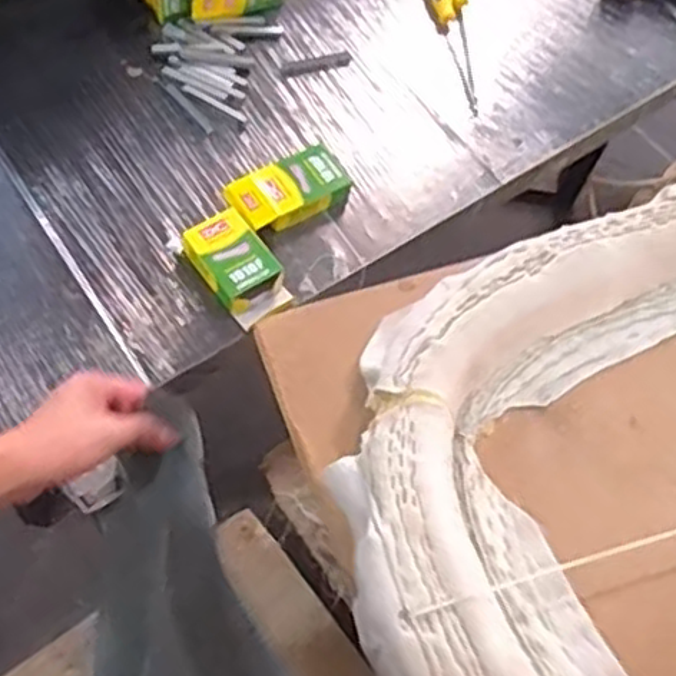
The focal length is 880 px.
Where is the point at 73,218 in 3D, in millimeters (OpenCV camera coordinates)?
(-333, -151, 1073)

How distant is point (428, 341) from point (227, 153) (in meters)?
0.553

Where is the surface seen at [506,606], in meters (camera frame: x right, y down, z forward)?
(0.121, 0.196, 0.659)

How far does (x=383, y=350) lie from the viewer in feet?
2.397

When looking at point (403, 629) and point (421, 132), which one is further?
point (421, 132)

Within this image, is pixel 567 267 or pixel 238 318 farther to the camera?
pixel 238 318

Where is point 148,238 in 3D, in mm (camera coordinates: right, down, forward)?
(-235, -123, 1064)

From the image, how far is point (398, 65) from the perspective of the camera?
1279 mm

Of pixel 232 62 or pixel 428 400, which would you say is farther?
pixel 232 62

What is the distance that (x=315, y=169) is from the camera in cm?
109.7

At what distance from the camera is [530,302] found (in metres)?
0.746

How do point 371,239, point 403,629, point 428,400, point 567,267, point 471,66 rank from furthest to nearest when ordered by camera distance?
point 471,66
point 371,239
point 567,267
point 428,400
point 403,629

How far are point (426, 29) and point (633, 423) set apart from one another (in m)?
0.796

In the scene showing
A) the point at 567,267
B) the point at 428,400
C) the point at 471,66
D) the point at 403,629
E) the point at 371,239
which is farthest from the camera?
the point at 471,66

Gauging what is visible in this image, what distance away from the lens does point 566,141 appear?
122.5 centimetres

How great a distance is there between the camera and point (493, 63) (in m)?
1.301

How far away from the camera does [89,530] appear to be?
5.105 ft

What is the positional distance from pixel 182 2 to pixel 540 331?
0.768m

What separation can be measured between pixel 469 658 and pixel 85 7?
109.7 centimetres

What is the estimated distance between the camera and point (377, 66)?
4.164 feet

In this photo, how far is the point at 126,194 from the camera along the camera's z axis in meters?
1.106

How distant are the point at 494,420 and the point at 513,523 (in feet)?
0.287

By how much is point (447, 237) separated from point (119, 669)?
2.123ft
